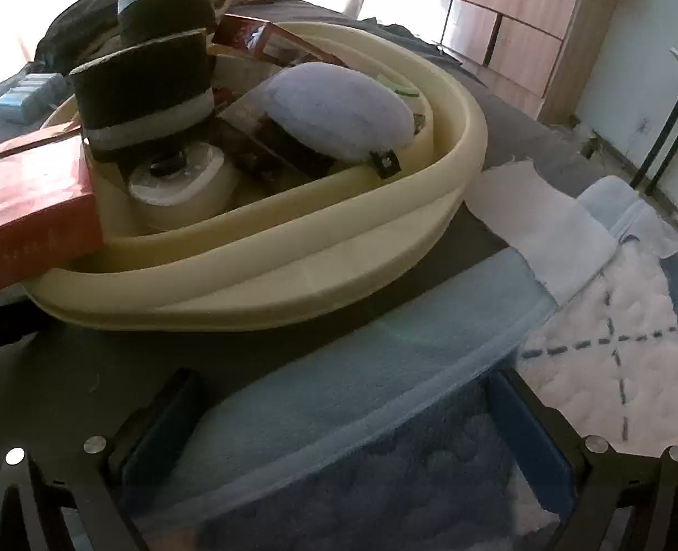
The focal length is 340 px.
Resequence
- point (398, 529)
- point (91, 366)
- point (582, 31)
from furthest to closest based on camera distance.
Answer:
1. point (582, 31)
2. point (91, 366)
3. point (398, 529)

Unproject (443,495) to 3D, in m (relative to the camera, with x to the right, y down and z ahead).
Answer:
(0.032, 0.067, 0.087)

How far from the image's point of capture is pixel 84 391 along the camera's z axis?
104mm

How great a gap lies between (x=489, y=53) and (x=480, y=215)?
1930mm

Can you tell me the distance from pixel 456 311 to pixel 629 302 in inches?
3.87

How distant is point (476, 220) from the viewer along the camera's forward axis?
0.530 feet

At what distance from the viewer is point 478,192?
17.5cm

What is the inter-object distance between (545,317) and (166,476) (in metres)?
0.147

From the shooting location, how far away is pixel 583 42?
112.0 centimetres

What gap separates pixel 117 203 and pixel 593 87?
2267 millimetres

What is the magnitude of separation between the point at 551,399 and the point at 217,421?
4.51 inches

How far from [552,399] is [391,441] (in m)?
0.061

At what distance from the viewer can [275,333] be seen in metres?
0.124

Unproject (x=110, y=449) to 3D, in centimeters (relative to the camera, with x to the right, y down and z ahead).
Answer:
(-5.9, 4.4, 6.7)

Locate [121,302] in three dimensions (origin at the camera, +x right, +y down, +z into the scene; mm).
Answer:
(-60, 7, 83)

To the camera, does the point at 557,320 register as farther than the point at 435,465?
Yes

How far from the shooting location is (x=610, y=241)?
152 mm

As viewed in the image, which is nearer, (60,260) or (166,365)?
(60,260)

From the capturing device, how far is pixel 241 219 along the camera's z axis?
4.13 inches

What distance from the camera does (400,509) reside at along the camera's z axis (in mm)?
85

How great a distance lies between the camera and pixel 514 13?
1.218m

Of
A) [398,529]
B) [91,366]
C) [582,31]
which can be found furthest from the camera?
[582,31]

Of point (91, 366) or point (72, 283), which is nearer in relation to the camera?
point (72, 283)
